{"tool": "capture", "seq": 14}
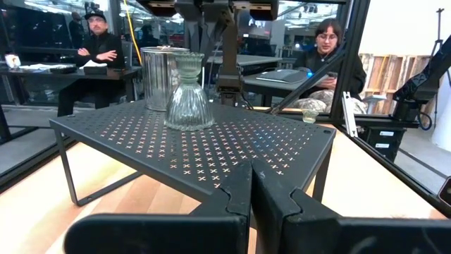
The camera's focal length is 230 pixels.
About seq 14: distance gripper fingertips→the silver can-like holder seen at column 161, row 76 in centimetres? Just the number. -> 27.5
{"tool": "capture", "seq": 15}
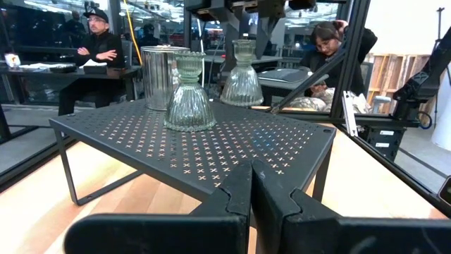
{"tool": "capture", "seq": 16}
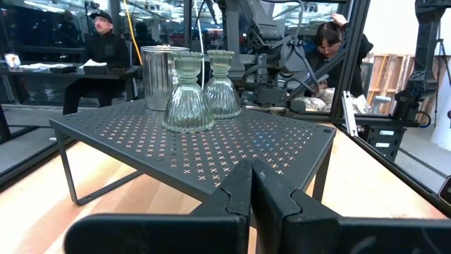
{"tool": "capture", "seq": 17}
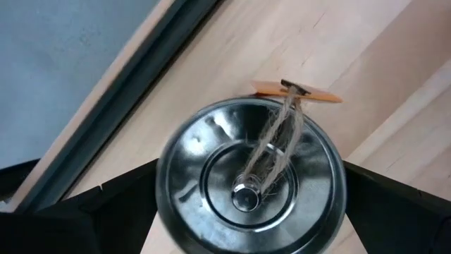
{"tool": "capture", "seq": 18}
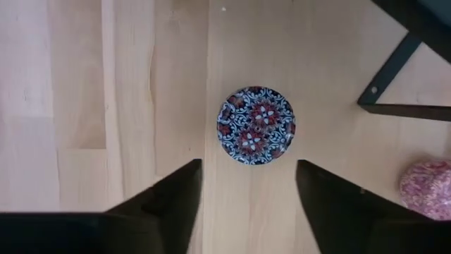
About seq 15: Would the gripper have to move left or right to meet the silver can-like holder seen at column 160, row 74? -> left
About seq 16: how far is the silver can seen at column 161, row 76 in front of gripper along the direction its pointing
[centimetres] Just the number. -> 25.1
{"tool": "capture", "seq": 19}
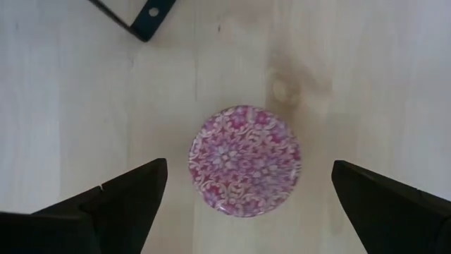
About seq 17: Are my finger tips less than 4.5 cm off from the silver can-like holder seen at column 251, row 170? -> Yes
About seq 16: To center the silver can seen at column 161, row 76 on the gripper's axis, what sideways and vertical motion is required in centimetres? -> left by 11.0 / up by 1.3
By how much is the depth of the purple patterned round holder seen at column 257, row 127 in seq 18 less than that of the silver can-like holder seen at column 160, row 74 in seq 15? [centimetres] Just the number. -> 16.6
